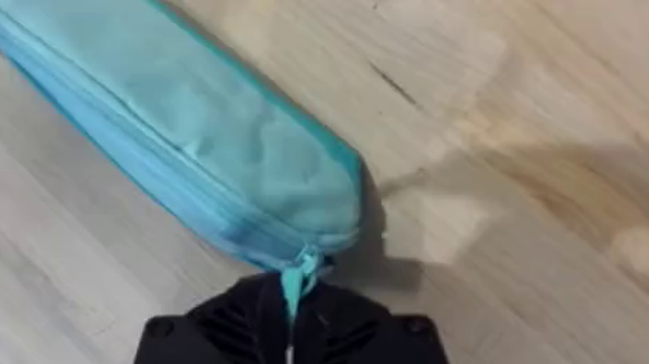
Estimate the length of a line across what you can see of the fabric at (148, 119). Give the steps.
Actual size ≈ 7.3 cm
Endpoints: (116, 163), (208, 43)
Apparent size = √((208 − 116)² + (163 − 43)²) = 151 px
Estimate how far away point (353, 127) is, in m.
0.267
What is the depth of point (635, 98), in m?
0.228
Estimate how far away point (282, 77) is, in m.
0.275
